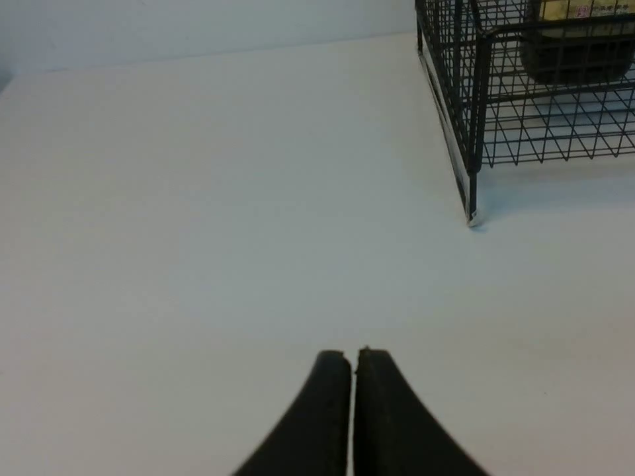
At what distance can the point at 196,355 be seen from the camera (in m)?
0.305

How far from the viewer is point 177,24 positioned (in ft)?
1.797

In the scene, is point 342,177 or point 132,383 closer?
point 132,383

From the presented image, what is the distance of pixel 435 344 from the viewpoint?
0.951 feet

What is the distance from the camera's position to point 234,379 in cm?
29.0

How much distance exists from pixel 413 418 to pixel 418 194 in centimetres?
30.1

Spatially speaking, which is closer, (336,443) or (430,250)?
(336,443)

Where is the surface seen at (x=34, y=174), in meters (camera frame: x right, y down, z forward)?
(-0.208, -0.047, 0.452)

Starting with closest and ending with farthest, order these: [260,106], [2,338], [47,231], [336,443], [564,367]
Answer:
[336,443]
[564,367]
[2,338]
[47,231]
[260,106]

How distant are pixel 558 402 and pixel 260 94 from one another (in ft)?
1.141

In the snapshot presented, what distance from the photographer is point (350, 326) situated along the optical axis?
0.306m

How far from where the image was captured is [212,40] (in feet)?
1.841

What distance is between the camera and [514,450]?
0.245 meters

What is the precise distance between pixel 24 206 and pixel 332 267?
229 millimetres

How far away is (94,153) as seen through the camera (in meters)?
0.465

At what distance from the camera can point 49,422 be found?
286mm

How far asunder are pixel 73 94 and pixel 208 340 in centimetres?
33.8

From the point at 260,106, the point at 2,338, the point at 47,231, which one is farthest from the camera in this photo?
the point at 260,106

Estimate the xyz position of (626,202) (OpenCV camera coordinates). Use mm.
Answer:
(182, -21, 348)

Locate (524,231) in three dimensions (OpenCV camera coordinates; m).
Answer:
(0.119, -0.004, 0.341)

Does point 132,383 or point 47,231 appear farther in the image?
point 47,231

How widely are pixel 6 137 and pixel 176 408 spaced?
1.085 feet

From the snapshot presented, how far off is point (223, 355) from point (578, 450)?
168 mm
